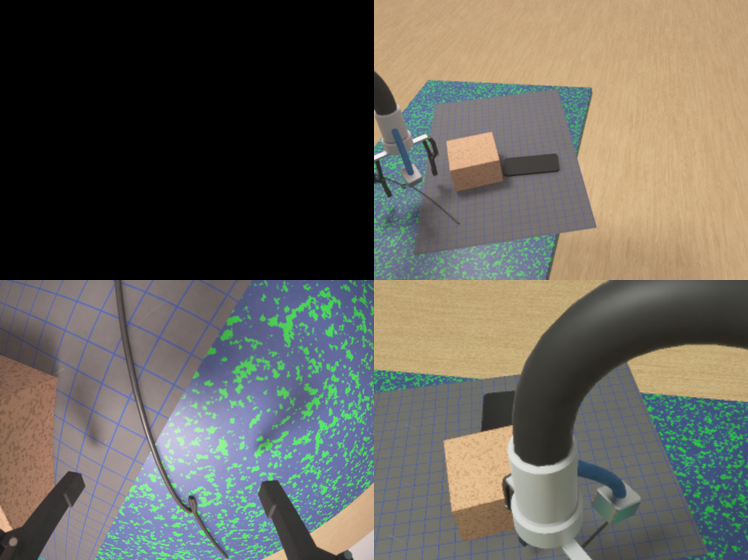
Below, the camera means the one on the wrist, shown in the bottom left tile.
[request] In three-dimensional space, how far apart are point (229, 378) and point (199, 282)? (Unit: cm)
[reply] I'd say 5.8 cm.
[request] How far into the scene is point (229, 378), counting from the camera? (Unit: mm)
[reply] The camera is 106 mm from point (229, 378).
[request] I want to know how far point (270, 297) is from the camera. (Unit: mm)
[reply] Roughly 86 mm.
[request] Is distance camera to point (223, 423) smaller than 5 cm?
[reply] no
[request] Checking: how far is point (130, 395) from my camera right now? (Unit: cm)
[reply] Looks like 11.0 cm.
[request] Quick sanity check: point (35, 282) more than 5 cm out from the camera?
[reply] yes
